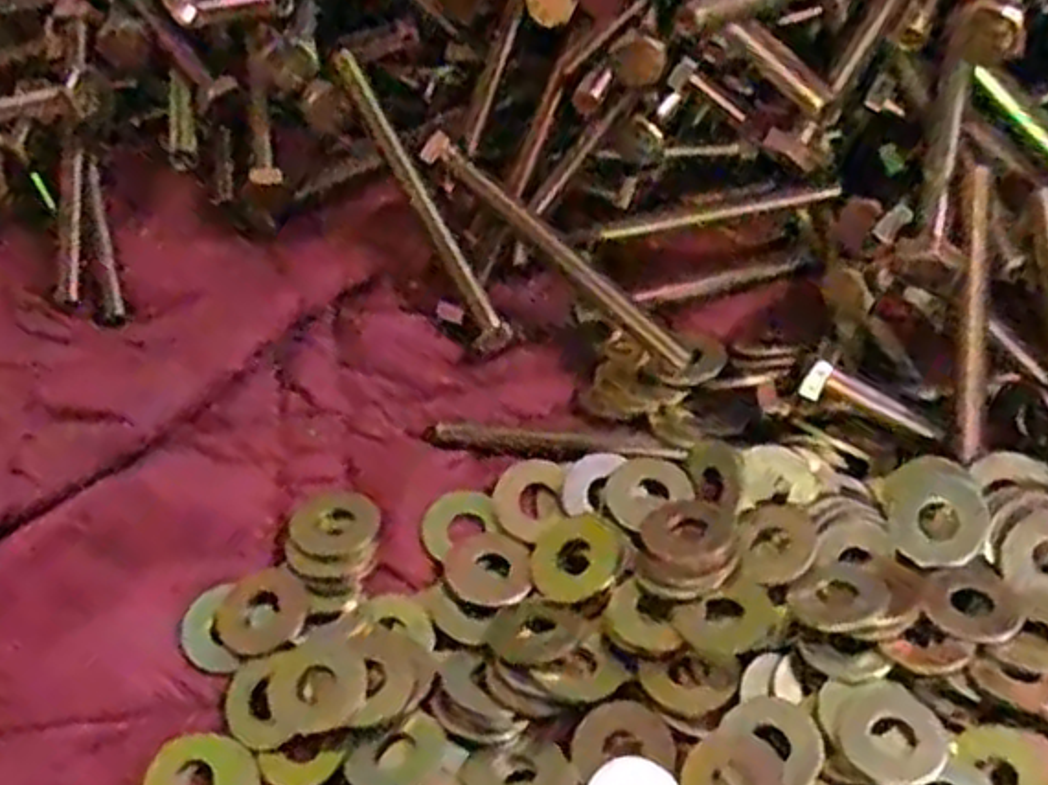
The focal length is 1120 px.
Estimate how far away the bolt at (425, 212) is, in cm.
34.3
